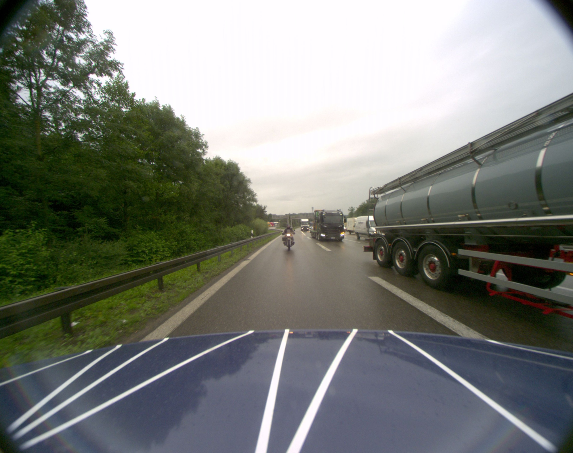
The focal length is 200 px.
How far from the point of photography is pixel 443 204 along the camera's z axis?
4.65 metres

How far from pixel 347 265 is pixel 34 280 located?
10926mm

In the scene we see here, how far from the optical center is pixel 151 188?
39.0 ft

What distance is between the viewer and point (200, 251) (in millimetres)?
17206

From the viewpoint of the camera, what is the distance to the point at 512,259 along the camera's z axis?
176 inches

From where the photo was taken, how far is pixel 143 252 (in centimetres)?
1104

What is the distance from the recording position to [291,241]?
14.4 meters

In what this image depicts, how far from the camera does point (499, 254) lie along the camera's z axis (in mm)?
5053

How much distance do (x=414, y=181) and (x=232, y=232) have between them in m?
27.0

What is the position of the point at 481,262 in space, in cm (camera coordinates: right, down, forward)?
(346, 60, 360)

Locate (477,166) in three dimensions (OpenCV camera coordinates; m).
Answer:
(3.91, -1.28, 4.14)

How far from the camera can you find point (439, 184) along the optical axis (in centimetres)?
506

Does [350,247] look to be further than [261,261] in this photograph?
Yes

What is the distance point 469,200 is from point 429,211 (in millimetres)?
1135

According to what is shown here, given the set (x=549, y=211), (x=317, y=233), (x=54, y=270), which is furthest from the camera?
(x=317, y=233)

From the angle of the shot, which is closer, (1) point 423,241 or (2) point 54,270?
(1) point 423,241

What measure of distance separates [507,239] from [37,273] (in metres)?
12.6

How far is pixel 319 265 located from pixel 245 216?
31340mm

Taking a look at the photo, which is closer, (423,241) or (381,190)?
(423,241)

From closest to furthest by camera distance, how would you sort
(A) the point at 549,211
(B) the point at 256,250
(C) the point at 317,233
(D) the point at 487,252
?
(A) the point at 549,211 → (D) the point at 487,252 → (B) the point at 256,250 → (C) the point at 317,233

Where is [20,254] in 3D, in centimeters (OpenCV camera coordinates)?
(-800, 75, 603)

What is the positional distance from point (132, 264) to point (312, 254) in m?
9.80

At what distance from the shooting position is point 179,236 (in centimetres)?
1448
